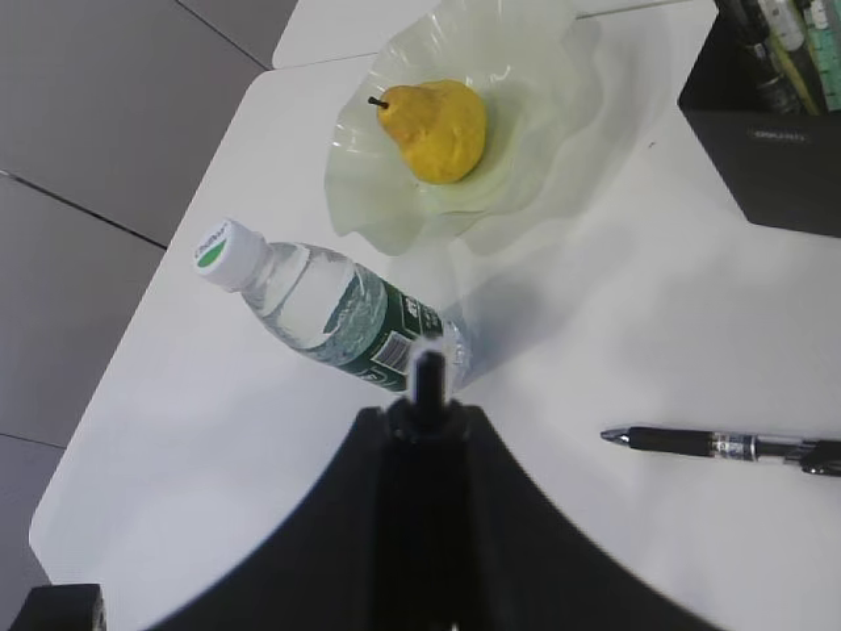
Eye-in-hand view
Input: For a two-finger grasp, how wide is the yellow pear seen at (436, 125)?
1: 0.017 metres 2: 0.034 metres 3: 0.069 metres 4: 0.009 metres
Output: 3
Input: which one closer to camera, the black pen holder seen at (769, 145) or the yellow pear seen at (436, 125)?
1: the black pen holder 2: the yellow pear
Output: 1
